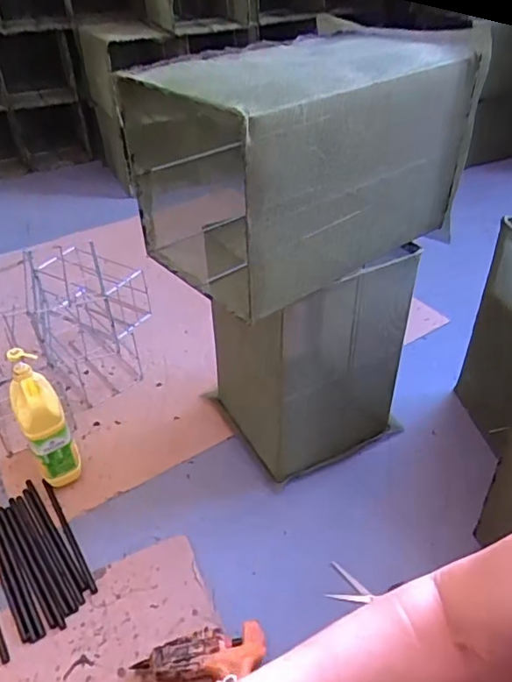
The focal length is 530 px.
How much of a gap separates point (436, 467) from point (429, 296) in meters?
0.513

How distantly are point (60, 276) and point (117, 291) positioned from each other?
0.477 feet

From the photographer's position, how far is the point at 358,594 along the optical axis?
830 millimetres

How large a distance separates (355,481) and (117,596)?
0.455 metres

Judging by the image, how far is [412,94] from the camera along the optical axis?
2.310 ft

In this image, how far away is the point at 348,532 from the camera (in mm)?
918

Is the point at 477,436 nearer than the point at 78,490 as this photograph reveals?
No

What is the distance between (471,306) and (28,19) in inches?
67.15

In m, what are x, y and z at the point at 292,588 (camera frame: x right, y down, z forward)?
(0.057, 0.388, 0.836)

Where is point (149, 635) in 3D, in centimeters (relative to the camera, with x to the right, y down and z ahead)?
(-15.8, 43.7, 79.2)

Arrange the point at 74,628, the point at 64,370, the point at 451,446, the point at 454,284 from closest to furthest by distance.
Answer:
1. the point at 74,628
2. the point at 451,446
3. the point at 64,370
4. the point at 454,284

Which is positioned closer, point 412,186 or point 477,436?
point 412,186

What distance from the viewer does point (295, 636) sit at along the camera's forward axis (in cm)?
76.8

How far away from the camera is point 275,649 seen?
0.751m

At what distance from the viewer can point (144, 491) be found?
3.229 feet

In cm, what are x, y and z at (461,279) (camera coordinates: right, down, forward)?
(54.8, -16.5, 142.2)

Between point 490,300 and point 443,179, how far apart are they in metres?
0.276

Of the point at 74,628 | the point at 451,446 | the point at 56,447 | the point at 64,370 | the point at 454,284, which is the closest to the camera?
the point at 74,628

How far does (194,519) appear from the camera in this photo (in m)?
0.940

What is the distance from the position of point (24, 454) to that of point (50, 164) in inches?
68.77

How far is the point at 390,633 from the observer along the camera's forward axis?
0.377 m

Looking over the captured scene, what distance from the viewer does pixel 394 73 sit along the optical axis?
65.3cm
